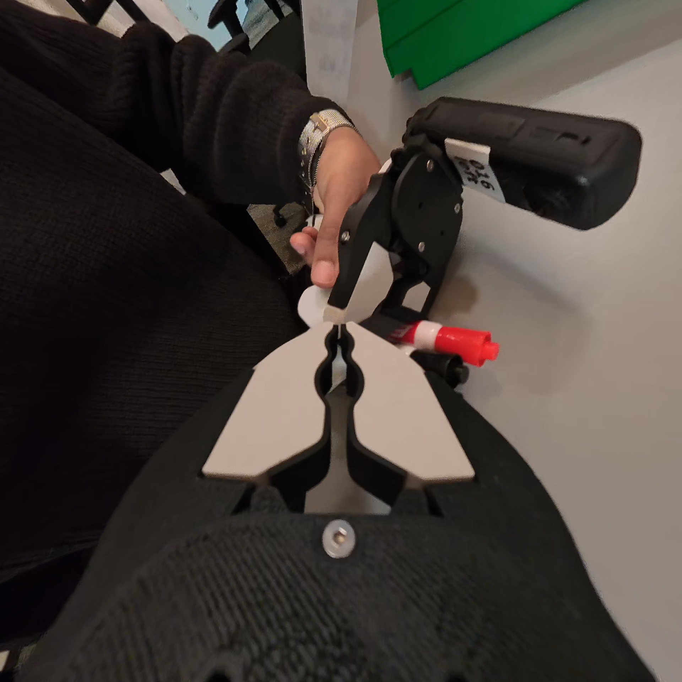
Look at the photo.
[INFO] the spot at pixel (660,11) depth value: 0.20 meters.
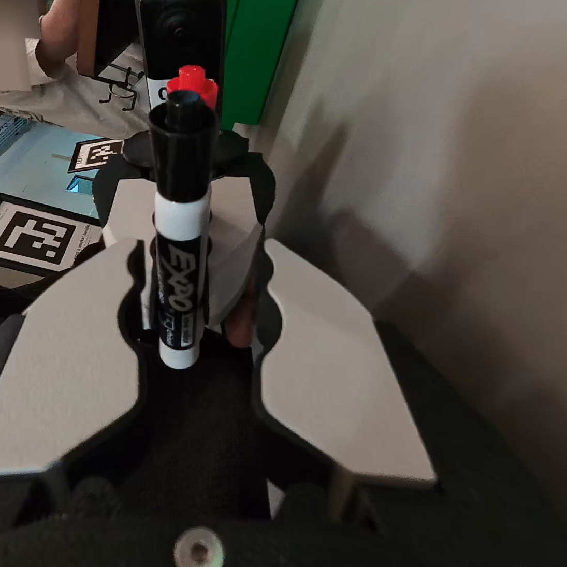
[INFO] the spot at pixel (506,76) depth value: 0.12 meters.
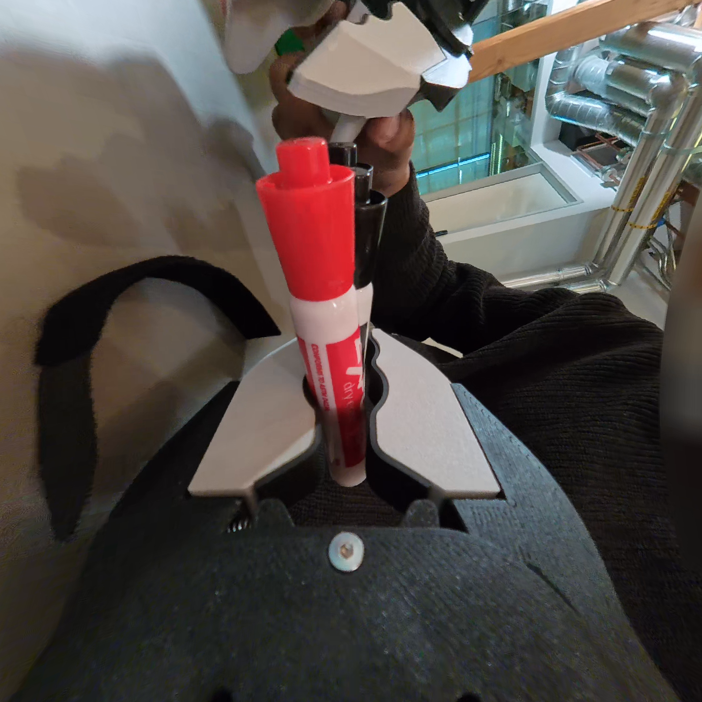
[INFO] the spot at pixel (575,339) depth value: 0.30 meters.
